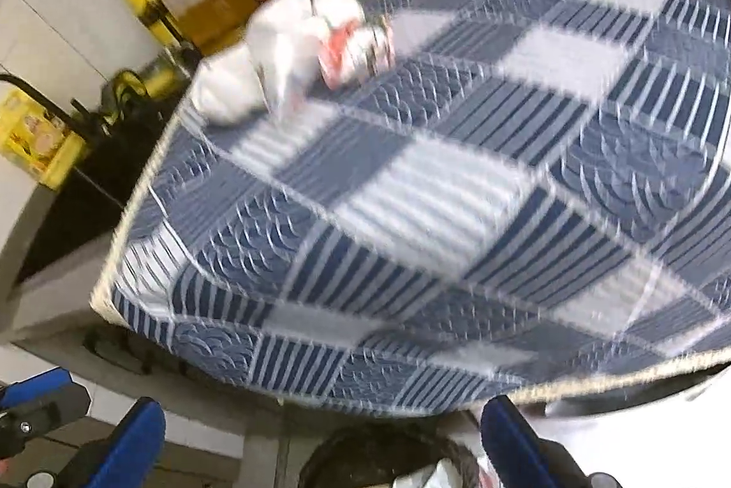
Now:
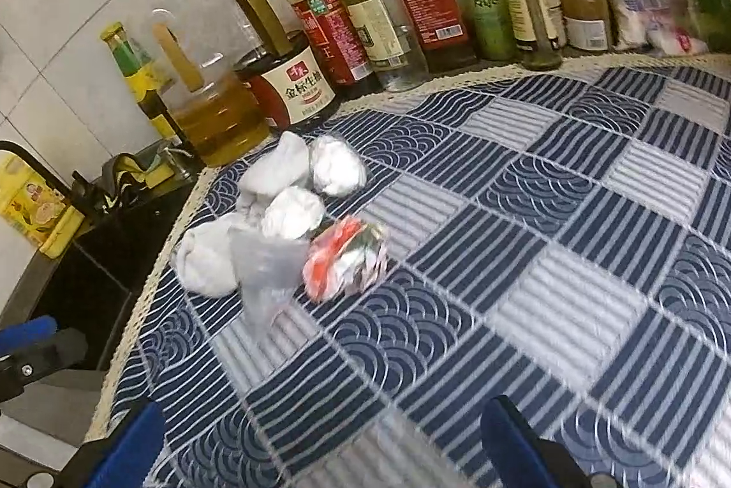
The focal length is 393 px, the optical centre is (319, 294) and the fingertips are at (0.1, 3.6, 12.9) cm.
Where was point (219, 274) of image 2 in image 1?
[237, 95]
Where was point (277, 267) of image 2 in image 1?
[296, 51]
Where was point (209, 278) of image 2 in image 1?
[227, 101]
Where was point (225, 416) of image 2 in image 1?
[250, 196]
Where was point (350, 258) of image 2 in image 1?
[361, 36]
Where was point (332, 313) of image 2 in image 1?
[349, 98]
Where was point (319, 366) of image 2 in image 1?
[344, 135]
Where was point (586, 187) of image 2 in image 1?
out of view
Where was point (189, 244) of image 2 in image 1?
[205, 74]
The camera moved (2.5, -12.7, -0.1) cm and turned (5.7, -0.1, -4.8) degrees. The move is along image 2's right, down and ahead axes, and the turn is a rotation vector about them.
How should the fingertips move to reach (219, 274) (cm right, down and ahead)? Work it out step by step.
In image 1: (237, 95)
Lens distortion: too large to triangulate
Depth ≈ 30.9 cm
Right of the camera ≈ -8.1 cm
Down from the camera ≈ -1.6 cm
From the fingertips = (right, down, depth) - fingertips = (-8.1, -1.6, 30.9) - (0.1, 3.6, 12.9) = (-8.2, -5.2, 18.0) cm
Is that point where the fingertips would close? no
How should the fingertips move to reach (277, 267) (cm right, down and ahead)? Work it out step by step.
In image 1: (296, 51)
Lens distortion: too large to triangulate
Depth ≈ 26.5 cm
Right of the camera = (x - centre x) × depth / focal length = (277 - 319) × 26.5 / 393 = -2.8 cm
Down from the camera = (y - centre y) × depth / focal length = (267 - 294) × 26.5 / 393 = -1.8 cm
From the fingertips = (right, down, depth) - fingertips = (-2.8, -1.8, 26.5) - (0.1, 3.6, 12.9) = (-2.9, -5.4, 13.6) cm
Is that point where the fingertips would close? no
